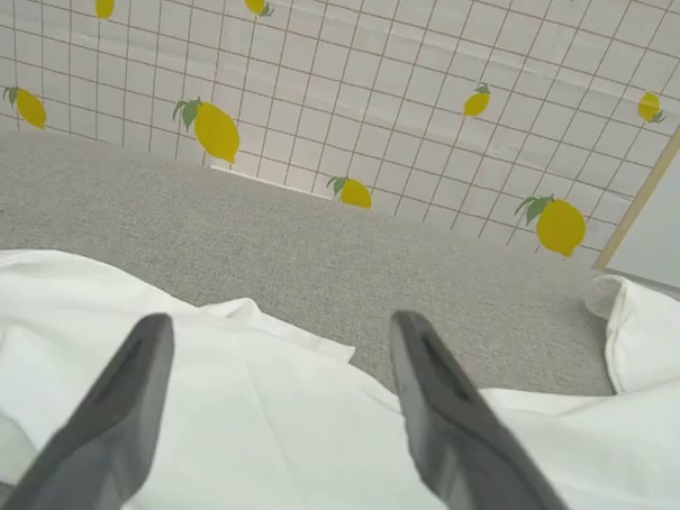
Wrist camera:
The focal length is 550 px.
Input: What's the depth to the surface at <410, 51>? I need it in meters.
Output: Approx. 0.837 m.
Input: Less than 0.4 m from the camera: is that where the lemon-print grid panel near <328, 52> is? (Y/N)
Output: N.
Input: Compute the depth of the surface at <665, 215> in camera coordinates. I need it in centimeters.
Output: Approx. 108.0 cm.
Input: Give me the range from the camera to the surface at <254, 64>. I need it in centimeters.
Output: Approx. 85.6 cm.
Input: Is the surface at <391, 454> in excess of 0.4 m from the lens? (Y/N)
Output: N.
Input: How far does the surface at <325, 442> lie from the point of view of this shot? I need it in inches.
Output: Approx. 8.3 in.
